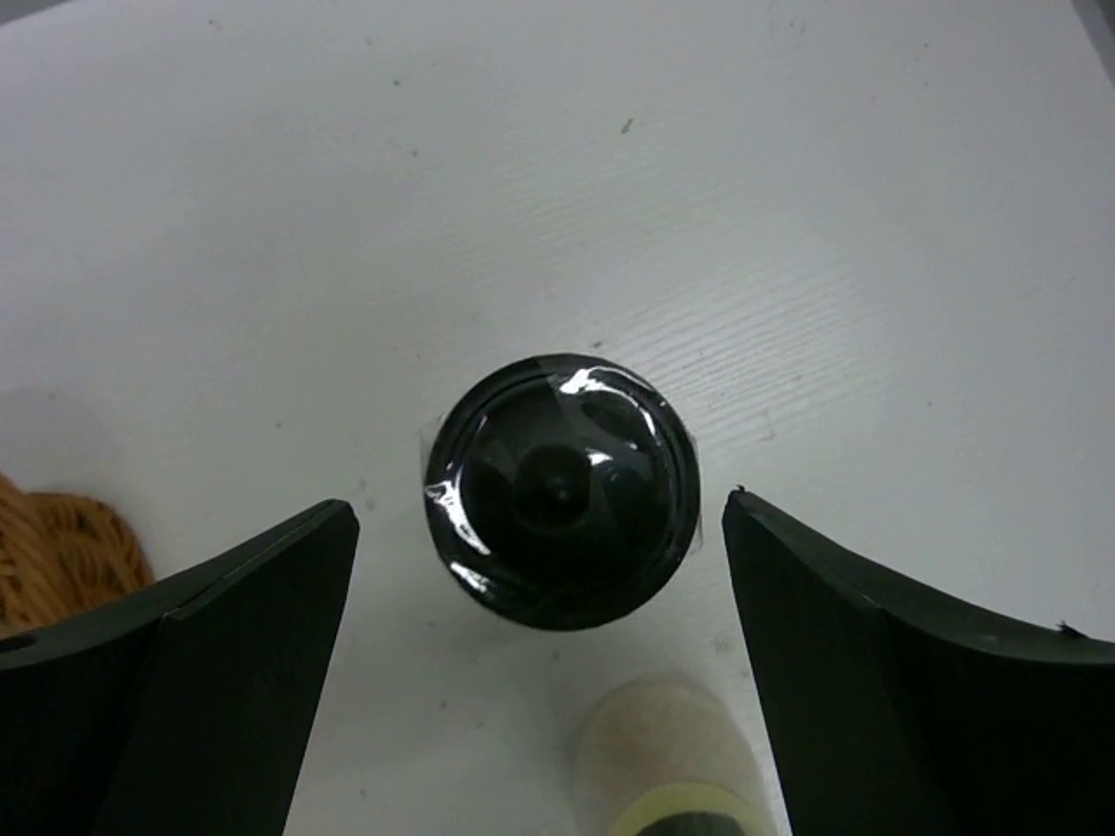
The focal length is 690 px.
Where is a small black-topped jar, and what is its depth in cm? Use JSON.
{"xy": [563, 479], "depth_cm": 14.9}
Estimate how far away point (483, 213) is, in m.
0.27
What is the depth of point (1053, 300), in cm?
26.4
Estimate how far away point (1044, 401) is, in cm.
25.9
